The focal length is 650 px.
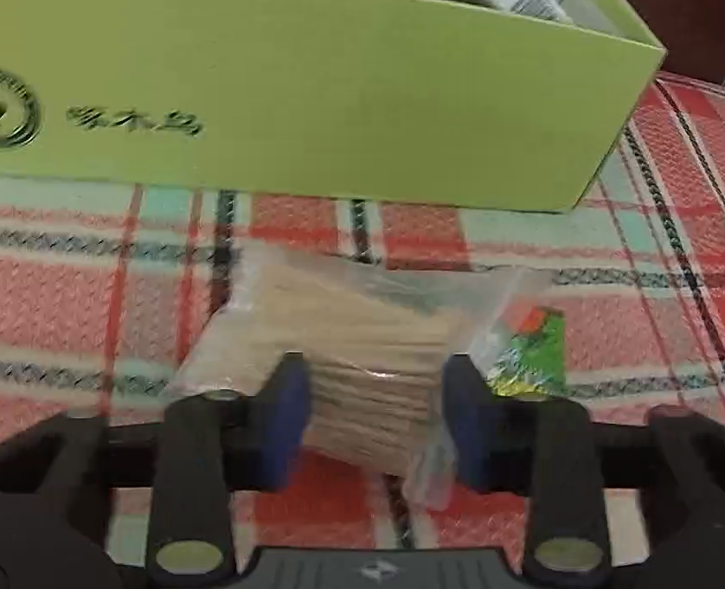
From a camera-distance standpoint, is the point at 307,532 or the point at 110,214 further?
the point at 110,214

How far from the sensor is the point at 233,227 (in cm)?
22.3

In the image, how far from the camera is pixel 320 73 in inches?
7.60

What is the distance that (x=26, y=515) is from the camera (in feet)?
0.21

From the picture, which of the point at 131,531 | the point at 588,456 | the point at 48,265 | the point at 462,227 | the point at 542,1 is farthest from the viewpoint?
the point at 462,227

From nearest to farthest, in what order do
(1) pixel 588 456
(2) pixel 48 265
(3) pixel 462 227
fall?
(1) pixel 588 456
(2) pixel 48 265
(3) pixel 462 227

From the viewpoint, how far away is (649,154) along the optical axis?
0.31m

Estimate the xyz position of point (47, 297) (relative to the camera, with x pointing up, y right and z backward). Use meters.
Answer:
(-0.003, -0.101, -0.189)

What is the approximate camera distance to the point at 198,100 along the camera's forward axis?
0.20 m

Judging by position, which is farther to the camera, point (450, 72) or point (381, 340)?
point (450, 72)

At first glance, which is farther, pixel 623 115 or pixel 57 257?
pixel 623 115

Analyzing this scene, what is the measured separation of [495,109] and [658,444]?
15.2 cm

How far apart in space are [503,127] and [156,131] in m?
0.12

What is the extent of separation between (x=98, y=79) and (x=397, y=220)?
12.1 centimetres

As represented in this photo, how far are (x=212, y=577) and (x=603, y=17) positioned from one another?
24.4cm

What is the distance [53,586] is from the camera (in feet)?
0.18

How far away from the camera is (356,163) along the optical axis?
22.8cm

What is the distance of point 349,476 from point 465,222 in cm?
11.7

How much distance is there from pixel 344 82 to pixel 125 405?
120 millimetres

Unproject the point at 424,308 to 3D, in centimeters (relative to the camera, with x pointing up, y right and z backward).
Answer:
(-0.4, 1.6, -16.6)

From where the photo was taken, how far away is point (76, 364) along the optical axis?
179mm

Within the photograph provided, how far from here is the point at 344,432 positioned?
0.16m

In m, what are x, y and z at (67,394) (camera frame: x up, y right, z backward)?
(-0.031, -0.086, -0.173)
